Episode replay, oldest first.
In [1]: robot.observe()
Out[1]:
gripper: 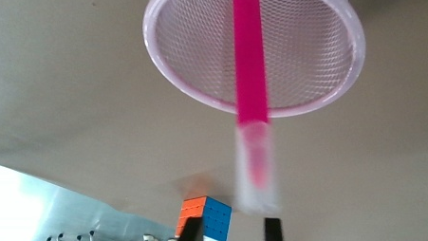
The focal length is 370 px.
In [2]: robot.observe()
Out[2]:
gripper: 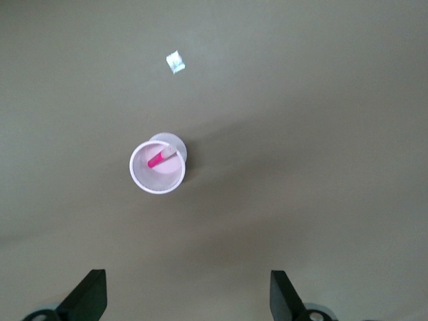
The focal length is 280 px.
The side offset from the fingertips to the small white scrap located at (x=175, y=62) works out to 4.5 cm to the left.
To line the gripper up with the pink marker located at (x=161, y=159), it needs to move 7.5 cm to the left.
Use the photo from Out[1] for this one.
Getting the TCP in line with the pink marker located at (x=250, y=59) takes 0.8 cm to the right and 8.0 cm up.
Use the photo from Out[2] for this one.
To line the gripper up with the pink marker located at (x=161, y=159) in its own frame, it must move 5.5 cm up.
